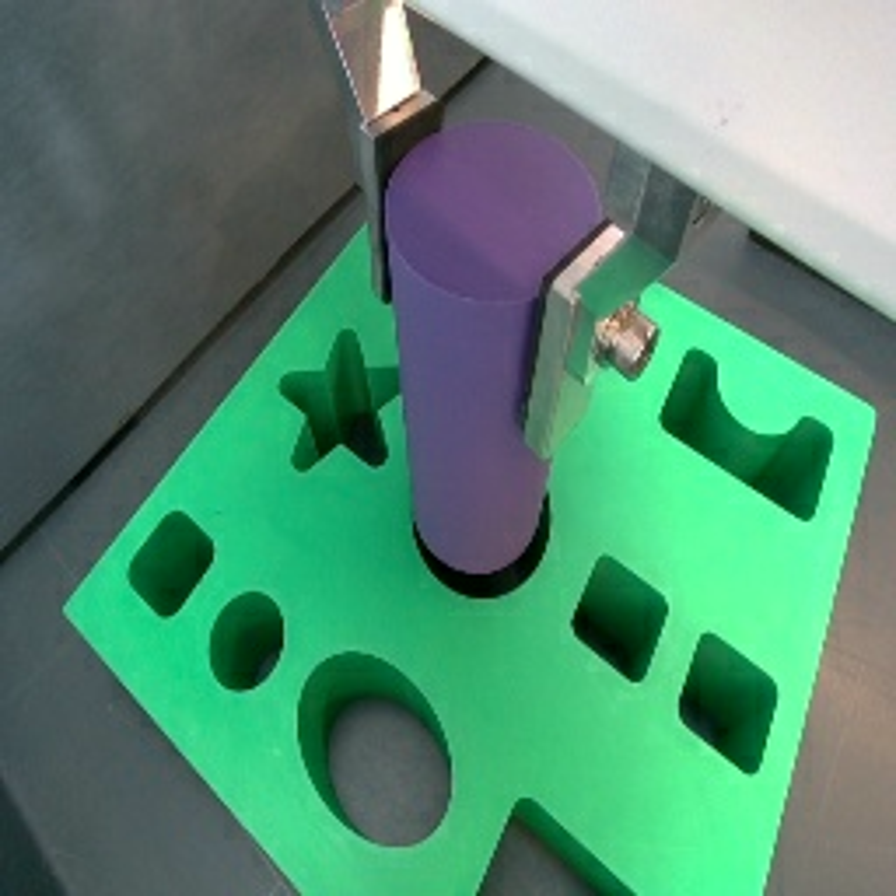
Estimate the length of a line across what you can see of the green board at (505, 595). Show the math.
True size ≈ 24.7 cm
Opposite edges: (141, 510), (816, 668)
Apparent size = √((816 - 141)² + (668 - 510)²) = 693 px
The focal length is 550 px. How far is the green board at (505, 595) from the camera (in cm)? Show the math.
Depth = focal length × true size / apparent size = 550 × 24.7 / 693 = 19.6 cm
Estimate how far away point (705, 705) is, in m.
0.219
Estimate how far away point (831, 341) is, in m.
0.299
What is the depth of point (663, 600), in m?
0.194
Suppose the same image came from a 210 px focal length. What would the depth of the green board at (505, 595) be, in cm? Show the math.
Depth = focal length × true size / apparent size = 210 × 24.7 / 693 = 7.5 cm
